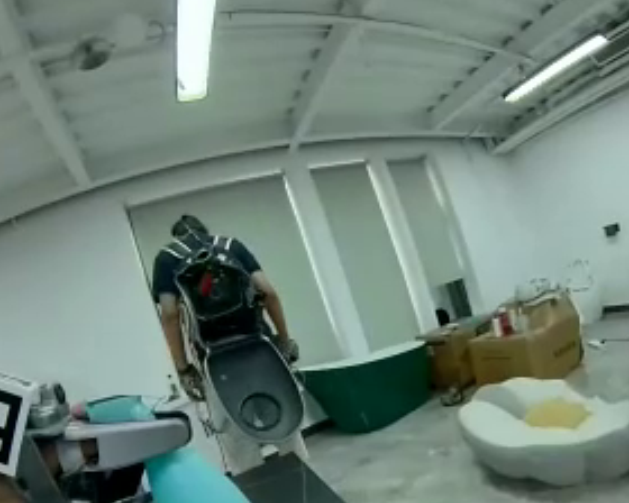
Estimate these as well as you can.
Distance of the bottle near x=196, y=499 from the lens?
(A) 0.2 m
(B) 0.3 m
Answer: A
Has the surface at x=407, y=135 got more than 5 m of space between it and the camera?
(A) No
(B) Yes
Answer: A
In this picture, how far from the camera is the surface at x=194, y=108?
(A) 1.5 m
(B) 0.8 m
(C) 2.8 m
(D) 5.0 m
Answer: C
How far does the camera sit from the surface at x=409, y=250?
(A) 3.7 m
(B) 7.1 m
Answer: A
Is the camera more than 1.2 m away from the surface at x=55, y=165?
(A) No
(B) Yes
Answer: B
